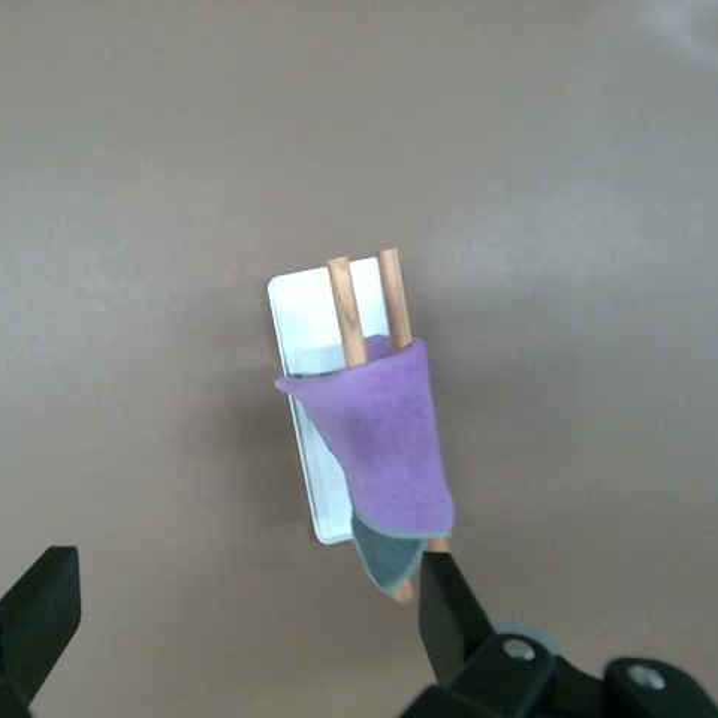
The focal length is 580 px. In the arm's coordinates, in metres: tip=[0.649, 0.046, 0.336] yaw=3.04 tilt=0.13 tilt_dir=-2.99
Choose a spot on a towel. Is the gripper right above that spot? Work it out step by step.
Towel: at (388, 442)
Where the gripper would land: (227, 416)
Gap right in the picture ≈ 0.104 m
Gap up in the picture ≈ -0.002 m
Picture right, in the arm's axes = (cos(yaw), sin(yaw)) = (cos(3.04), sin(3.04)) = (-0.995, 0.101)
Picture up, in the arm's axes = (-sin(yaw), cos(yaw)) = (-0.101, -0.995)
Move = gap right * picture right + gap up * picture up = 0.104 * (-0.995, 0.101) + (-0.002) * (-0.101, -0.995) = (-0.103, 0.012) m
Goal = tip + move = (0.649, 0.046) + (-0.103, 0.012) = (0.546, 0.058) m
Length of the move = sqrt((-0.103)^2 + 0.012^2) = 0.104 m
Lined up (within 0.02 m)? 0.104 >= 0.02, so no
